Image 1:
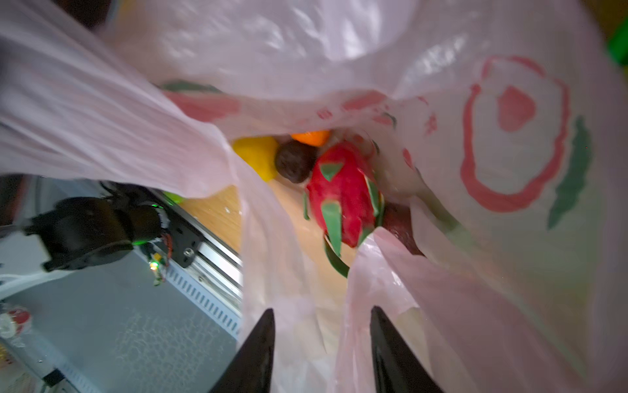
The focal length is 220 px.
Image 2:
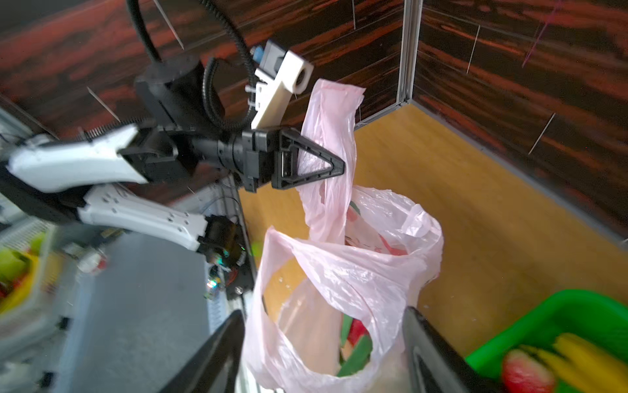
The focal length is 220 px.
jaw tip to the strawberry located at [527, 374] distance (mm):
431
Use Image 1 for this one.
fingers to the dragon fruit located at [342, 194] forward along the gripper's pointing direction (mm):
159
